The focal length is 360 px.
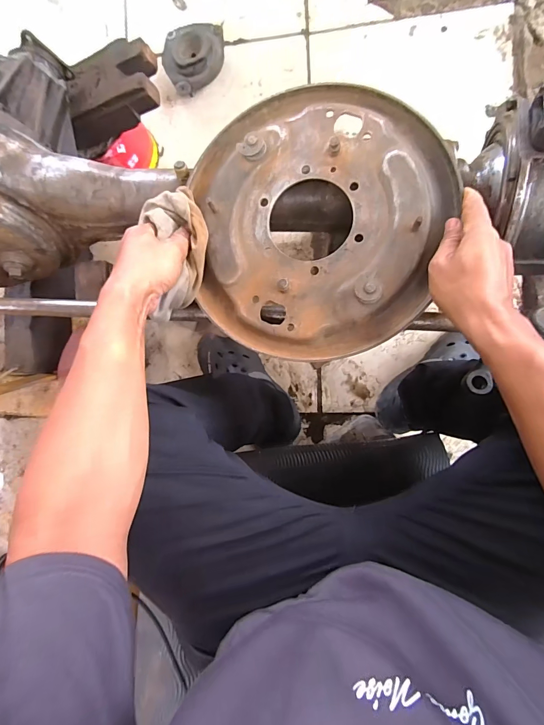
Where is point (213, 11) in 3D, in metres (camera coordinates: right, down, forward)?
(-0.122, -0.738, 0.748)

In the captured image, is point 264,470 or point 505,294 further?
point 264,470

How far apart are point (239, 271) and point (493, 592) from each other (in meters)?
0.40

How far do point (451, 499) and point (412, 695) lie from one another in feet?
0.59

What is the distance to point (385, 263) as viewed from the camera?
374 mm

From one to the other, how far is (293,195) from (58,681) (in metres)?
0.46

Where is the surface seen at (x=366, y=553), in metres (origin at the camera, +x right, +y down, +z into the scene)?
(0.095, 0.192, 0.357)

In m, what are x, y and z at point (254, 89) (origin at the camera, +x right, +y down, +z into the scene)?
(-0.038, -0.579, 0.755)

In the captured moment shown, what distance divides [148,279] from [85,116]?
453 millimetres

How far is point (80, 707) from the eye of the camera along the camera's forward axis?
0.18m

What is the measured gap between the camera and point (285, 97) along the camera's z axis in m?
0.41

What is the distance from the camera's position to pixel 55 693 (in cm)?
17.4

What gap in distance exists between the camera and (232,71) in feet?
2.48

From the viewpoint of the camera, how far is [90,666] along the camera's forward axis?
190 mm

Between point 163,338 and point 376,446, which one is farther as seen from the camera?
point 163,338

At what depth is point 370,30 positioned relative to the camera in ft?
2.35

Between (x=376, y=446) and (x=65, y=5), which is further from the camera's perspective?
(x=65, y=5)

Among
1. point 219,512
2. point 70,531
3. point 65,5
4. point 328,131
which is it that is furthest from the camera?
point 65,5

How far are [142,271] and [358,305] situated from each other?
22.1 centimetres

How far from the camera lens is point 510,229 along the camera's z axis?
0.36 meters

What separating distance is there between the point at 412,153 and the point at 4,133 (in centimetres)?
47.2

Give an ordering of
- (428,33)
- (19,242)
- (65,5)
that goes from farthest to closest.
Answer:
(65,5) > (428,33) > (19,242)

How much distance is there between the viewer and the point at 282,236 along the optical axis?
761 mm
